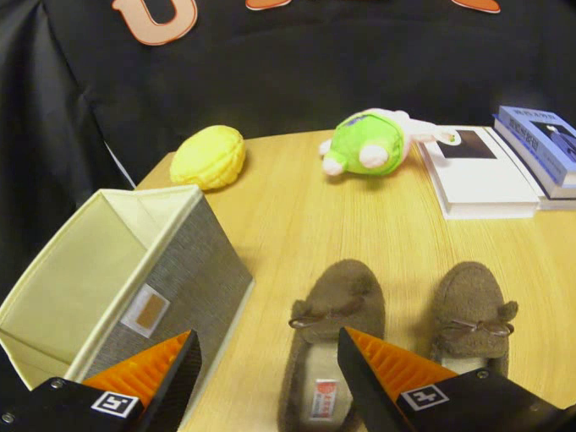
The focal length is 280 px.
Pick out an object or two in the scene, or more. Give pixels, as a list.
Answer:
- round wooden table (572, 276)
- storage box (124, 276)

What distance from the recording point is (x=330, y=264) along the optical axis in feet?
1.146

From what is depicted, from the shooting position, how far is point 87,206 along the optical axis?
285mm

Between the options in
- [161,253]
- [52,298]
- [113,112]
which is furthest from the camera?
[113,112]

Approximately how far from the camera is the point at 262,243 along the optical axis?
412 mm

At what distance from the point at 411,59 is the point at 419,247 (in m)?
0.513

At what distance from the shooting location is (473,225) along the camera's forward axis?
0.324 meters

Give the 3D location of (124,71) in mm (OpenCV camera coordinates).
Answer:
(-522, -552, 674)

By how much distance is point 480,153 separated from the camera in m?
0.391

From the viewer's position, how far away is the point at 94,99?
74.3 cm

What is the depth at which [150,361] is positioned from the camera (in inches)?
3.65

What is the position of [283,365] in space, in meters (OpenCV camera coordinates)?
(-0.001, 0.181, 0.254)

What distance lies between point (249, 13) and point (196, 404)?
0.865 meters

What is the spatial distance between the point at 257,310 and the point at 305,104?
0.586 metres

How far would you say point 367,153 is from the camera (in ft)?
1.216

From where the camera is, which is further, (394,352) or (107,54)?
(107,54)

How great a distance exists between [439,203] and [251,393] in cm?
37.6

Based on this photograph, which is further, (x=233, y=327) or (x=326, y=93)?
(x=326, y=93)
